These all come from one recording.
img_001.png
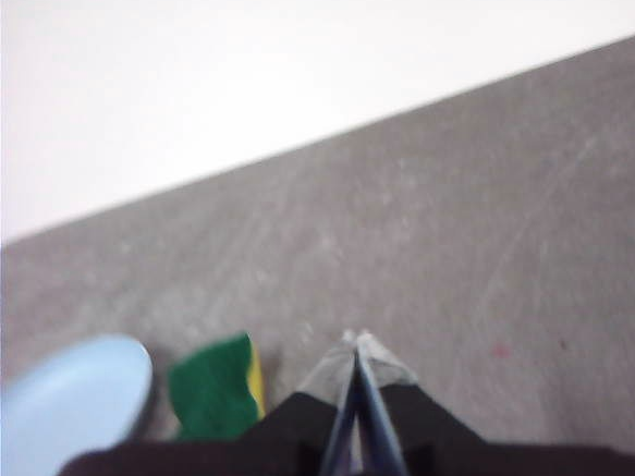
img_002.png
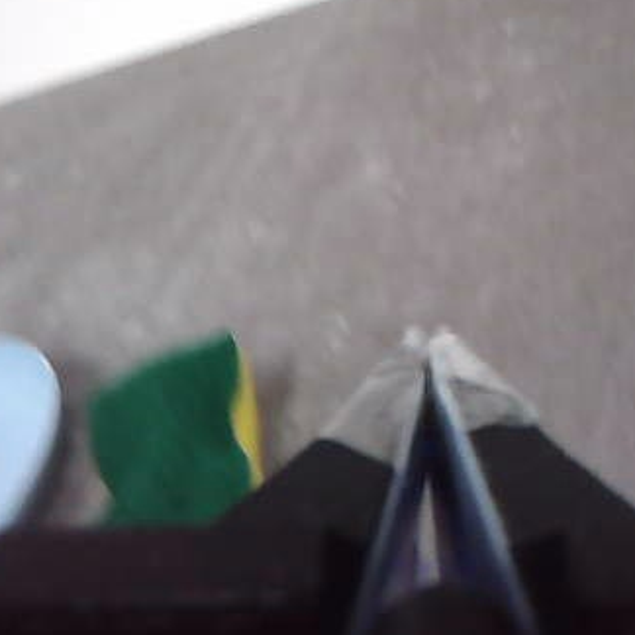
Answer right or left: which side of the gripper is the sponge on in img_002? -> Left
